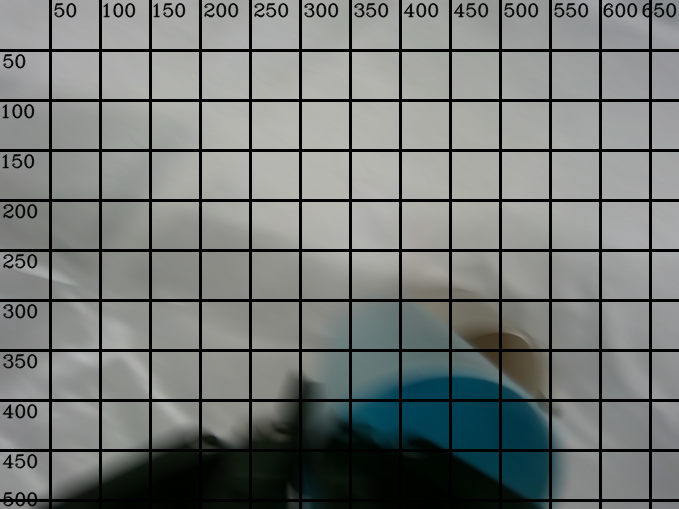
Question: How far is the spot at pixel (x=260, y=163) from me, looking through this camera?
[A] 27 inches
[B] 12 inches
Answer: [B] 12 inches

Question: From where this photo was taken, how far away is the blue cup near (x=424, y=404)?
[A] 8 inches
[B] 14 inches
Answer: [A] 8 inches

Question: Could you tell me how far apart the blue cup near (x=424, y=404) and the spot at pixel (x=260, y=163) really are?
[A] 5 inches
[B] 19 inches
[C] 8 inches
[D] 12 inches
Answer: [C] 8 inches

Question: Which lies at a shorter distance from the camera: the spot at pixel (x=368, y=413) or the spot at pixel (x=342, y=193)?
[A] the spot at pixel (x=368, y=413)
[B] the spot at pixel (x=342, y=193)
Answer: [A] the spot at pixel (x=368, y=413)

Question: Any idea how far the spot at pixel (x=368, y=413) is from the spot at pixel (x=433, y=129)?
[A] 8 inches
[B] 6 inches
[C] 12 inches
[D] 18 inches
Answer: [A] 8 inches

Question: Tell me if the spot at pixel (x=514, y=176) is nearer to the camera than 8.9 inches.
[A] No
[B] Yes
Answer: [A] No

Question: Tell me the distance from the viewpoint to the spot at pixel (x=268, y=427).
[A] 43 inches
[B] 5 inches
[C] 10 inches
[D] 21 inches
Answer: [B] 5 inches

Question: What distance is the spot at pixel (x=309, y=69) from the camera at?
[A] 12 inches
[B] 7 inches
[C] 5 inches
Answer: [A] 12 inches

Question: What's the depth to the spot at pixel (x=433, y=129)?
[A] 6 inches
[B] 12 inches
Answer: [B] 12 inches

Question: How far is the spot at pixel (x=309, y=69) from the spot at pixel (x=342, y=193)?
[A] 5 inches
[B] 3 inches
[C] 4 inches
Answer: [C] 4 inches

